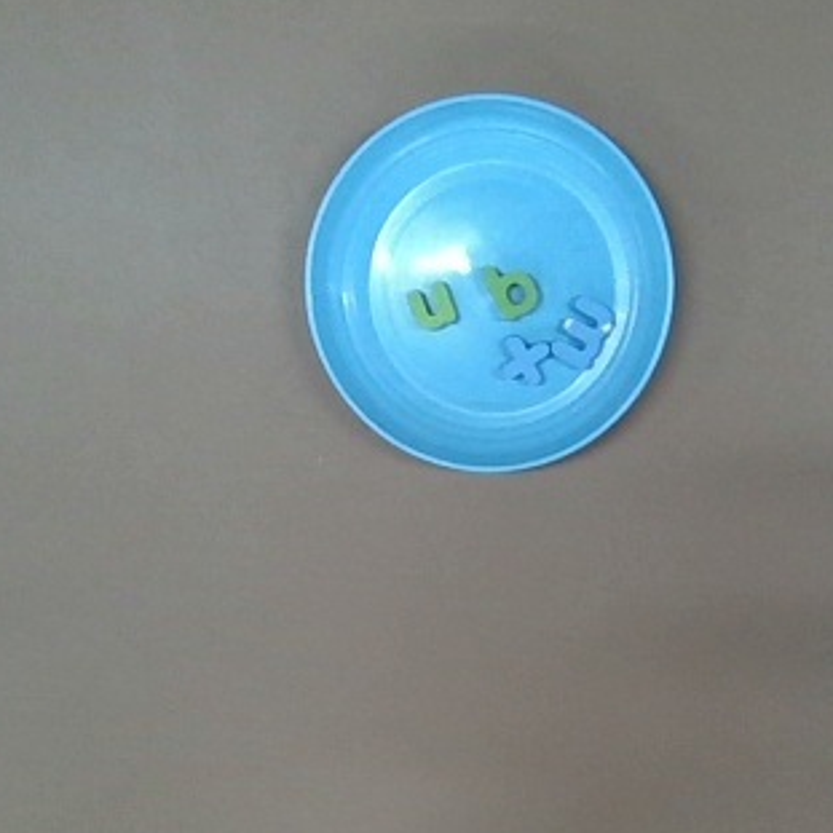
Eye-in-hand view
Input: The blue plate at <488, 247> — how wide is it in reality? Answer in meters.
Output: Approx. 0.200 m
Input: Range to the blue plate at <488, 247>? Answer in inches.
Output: Approx. 22.5 in
